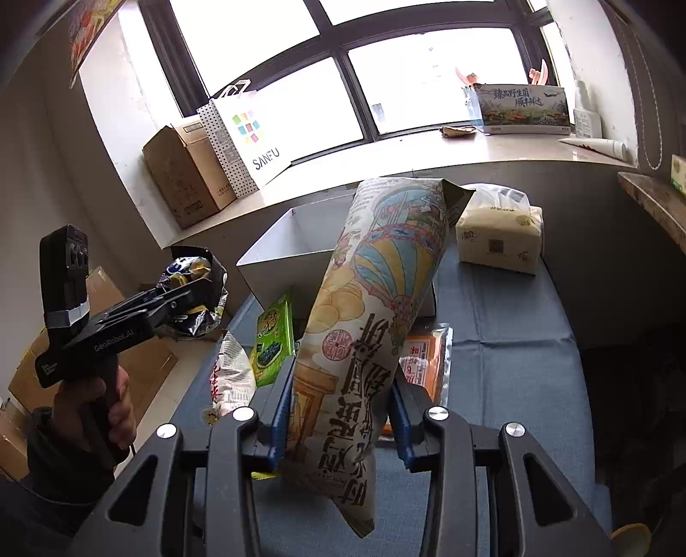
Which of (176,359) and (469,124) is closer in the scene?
(469,124)

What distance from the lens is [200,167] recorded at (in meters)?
0.731

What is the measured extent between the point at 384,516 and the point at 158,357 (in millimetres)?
986

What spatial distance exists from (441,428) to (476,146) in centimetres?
63.0

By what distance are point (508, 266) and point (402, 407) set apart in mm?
357

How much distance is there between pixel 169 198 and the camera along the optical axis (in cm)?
82.0

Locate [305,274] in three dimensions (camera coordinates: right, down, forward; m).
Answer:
(-0.045, -0.030, 0.358)

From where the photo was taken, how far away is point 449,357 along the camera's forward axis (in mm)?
280

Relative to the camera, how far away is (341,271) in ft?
0.328

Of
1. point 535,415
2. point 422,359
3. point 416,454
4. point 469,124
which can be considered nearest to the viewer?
point 416,454

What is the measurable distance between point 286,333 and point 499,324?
268 mm

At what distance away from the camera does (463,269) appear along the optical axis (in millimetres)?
384

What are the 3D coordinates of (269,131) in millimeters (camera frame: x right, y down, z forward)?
(-291, -696, 925)

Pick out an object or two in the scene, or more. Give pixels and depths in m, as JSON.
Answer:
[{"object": "tall balloon-printed snack bag", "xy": [369, 317], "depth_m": 0.090}]

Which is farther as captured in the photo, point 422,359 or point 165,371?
point 165,371

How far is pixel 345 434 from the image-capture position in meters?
0.080

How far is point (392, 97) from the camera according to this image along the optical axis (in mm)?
776

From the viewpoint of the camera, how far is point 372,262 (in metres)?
0.097
